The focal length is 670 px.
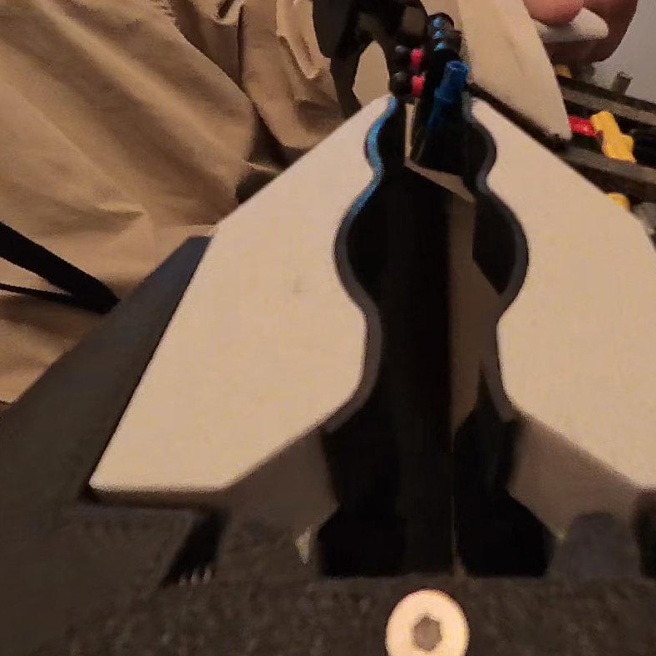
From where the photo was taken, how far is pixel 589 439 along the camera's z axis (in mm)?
69

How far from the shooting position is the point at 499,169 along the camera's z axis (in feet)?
0.337

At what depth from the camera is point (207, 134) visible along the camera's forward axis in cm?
40.6

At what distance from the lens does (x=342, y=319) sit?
84 millimetres

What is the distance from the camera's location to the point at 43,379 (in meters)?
0.084

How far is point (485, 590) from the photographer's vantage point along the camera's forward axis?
0.187 feet

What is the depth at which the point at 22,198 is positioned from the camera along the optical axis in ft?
1.154

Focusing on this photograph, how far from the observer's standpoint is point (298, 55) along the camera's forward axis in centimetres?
38.7
